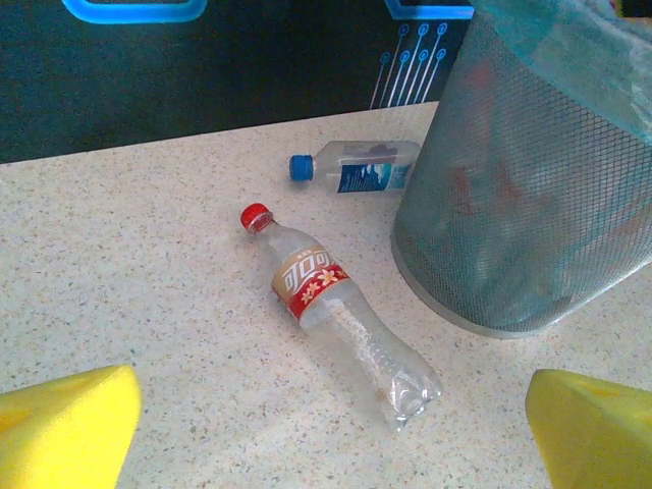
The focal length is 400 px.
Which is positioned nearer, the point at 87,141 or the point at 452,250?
the point at 452,250

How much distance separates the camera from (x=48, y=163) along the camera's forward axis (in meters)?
0.439

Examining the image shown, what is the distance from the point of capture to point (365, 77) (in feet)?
1.924

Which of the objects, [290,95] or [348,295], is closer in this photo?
[348,295]

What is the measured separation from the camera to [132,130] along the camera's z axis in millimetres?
472

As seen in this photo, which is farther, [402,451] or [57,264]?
[57,264]

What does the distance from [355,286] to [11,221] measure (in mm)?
340

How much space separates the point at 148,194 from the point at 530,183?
37.8 cm

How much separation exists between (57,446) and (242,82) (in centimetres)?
49.3

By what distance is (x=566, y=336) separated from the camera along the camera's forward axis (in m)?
0.426

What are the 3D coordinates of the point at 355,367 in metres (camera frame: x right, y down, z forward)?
(0.024, 0.103, 0.330)

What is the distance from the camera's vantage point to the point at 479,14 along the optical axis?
0.894ft

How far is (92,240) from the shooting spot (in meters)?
0.387

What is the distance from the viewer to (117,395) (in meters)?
0.085

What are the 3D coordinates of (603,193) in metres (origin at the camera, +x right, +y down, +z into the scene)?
(0.178, -0.033, 0.251)

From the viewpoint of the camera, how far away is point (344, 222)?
0.470m

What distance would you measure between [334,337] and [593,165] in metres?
0.223

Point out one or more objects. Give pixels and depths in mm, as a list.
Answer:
- blue-capped bottle (357, 168): 461 mm
